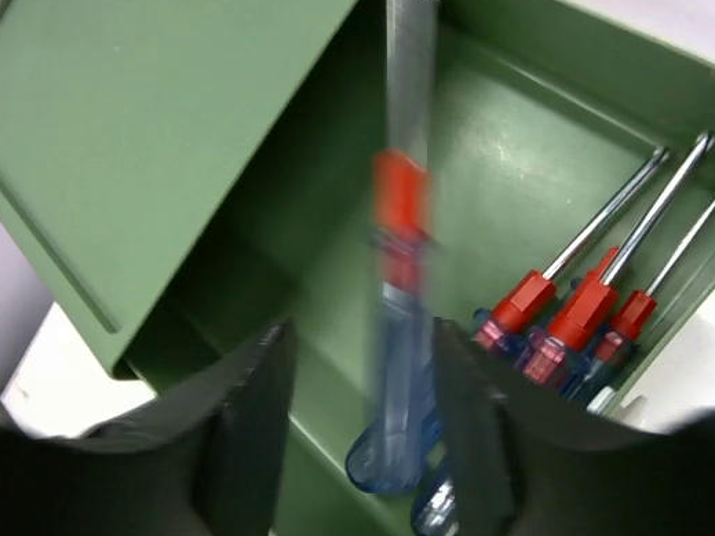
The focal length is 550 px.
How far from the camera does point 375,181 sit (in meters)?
0.235

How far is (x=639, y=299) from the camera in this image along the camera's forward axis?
173 mm

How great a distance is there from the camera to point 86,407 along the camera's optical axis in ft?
1.661

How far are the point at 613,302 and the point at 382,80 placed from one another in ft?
0.443

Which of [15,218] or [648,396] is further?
[648,396]

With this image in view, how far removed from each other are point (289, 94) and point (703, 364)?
26.5 centimetres

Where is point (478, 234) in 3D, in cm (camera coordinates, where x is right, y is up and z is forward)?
(4.8, 1.3, 21.4)

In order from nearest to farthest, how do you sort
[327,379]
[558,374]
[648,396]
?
[558,374]
[327,379]
[648,396]

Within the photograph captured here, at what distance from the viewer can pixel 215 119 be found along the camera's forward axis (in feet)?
0.637

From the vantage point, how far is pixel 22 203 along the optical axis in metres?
0.238

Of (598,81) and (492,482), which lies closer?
(492,482)

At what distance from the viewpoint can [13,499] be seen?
0.133 ft

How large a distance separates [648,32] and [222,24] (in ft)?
0.920

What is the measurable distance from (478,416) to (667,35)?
346mm

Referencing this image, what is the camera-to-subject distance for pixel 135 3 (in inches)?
8.97

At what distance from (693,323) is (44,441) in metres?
0.335

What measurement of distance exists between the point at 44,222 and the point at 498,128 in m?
0.193

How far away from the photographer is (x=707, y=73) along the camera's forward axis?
0.469 ft

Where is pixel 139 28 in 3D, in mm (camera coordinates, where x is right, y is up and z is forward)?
(-91, 100, 223)

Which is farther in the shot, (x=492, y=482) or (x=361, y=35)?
(x=361, y=35)

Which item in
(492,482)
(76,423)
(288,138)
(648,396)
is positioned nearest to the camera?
(492,482)

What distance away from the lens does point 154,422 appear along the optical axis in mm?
78

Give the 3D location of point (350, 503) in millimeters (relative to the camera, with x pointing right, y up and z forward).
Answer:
(-3, -92, 213)
